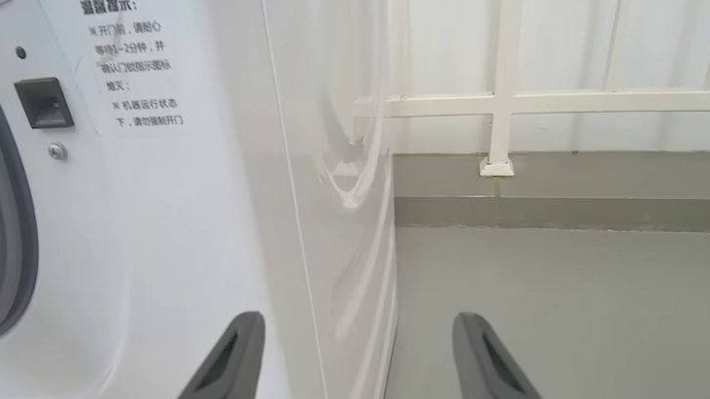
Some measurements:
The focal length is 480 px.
range to the white railed wall at column 646, row 101	1083 mm.
the surface at column 585, row 195 depth	1043 mm.
closest between the surface at column 644, row 254 and the surface at column 433, row 23	The surface at column 644, row 254.
estimated depth of the surface at column 113, row 229	250 mm.
distance camera to the surface at column 557, row 70	1186 mm.
